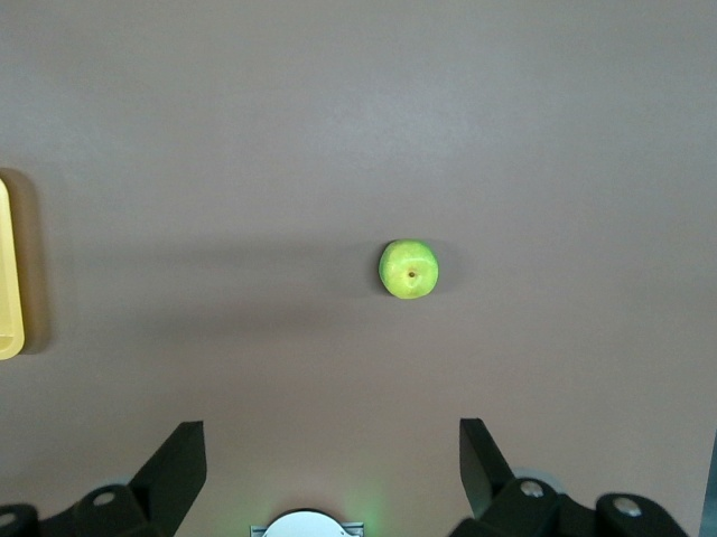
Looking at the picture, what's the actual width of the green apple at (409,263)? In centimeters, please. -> 7.8
